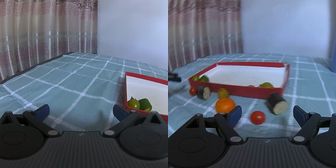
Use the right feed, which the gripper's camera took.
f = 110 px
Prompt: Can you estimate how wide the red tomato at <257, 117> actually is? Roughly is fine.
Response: around 1 inch

